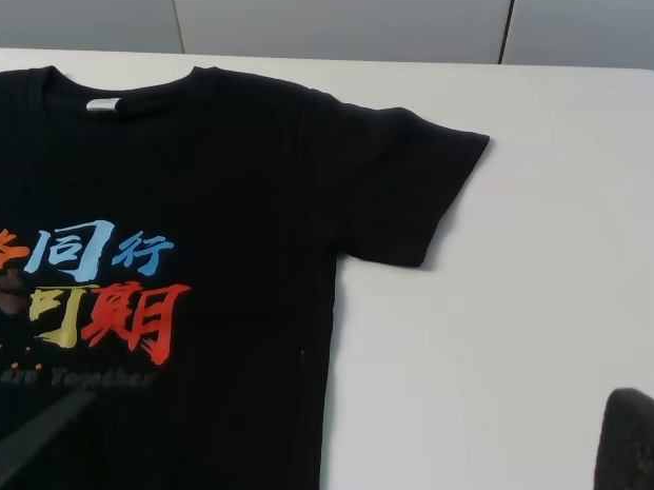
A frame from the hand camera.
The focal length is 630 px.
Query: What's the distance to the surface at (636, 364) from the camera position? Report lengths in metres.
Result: 0.412 m
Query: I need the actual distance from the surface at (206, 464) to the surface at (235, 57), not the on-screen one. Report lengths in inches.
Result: 18.7 in
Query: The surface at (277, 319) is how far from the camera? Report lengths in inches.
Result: 17.3 in
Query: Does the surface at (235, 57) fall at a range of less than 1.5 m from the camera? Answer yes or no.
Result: yes
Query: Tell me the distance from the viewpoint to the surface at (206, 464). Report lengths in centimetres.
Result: 37.1 cm
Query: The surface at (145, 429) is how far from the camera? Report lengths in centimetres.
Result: 38.7 cm
